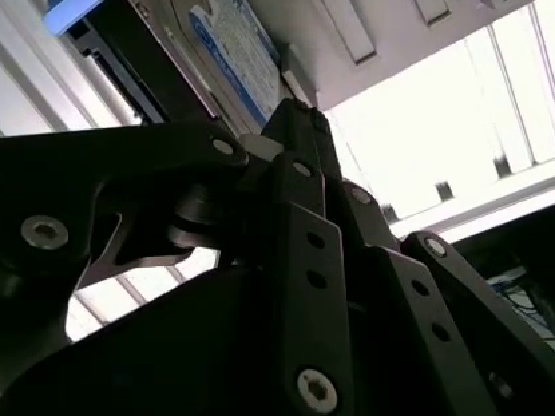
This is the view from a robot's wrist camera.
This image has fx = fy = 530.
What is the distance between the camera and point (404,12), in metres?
0.280
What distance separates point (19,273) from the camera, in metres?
0.068
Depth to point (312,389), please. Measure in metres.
0.068
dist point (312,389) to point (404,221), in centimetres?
31.4
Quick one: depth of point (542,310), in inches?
44.9
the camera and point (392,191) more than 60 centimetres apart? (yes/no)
No.
